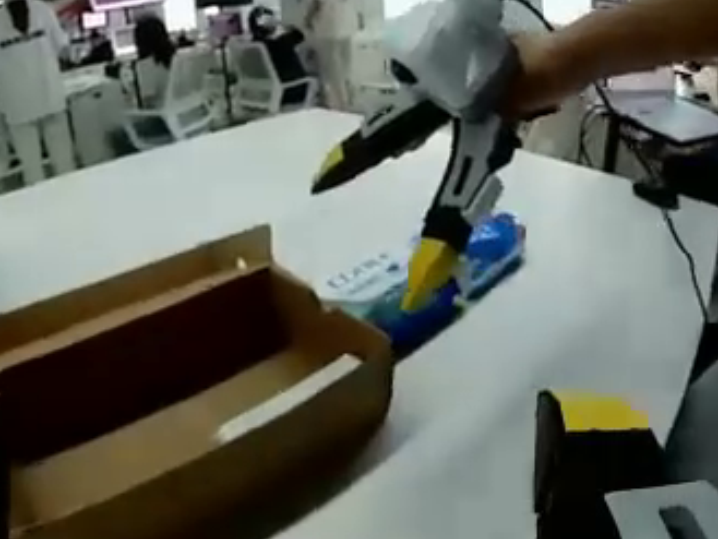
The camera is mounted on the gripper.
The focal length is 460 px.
- the open shoe box located at (171,404) distance from the point at (313,210): 427 millimeters.
- range the point at (153,40) to the point at (308,498): 2780 millimeters.
- camera depth of the point at (201,273): 532 millimeters.
- Distance (the point at (81,463), the point at (616,134)): 1343 millimeters.
- distance from the point at (201,273) to the point at (487,236): 343 millimeters.
